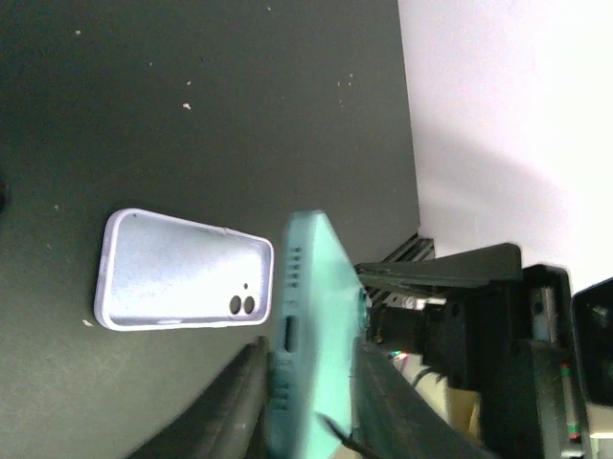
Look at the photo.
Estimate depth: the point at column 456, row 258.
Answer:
7.0 in
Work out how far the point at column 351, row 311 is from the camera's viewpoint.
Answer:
5.9 in
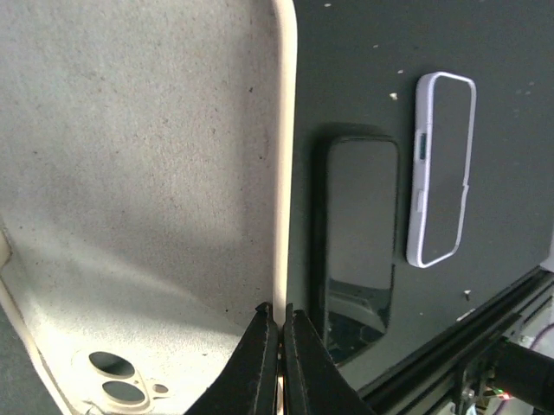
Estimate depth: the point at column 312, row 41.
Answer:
7.2 in
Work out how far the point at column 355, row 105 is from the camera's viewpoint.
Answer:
8.3 in
